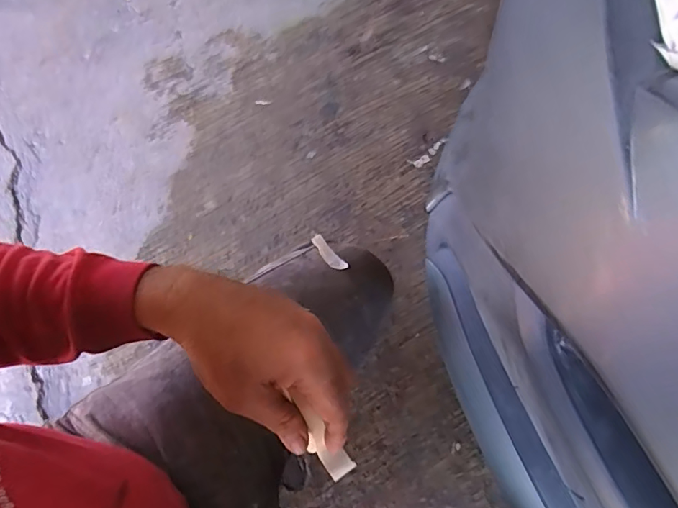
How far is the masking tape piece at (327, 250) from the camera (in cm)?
59.6
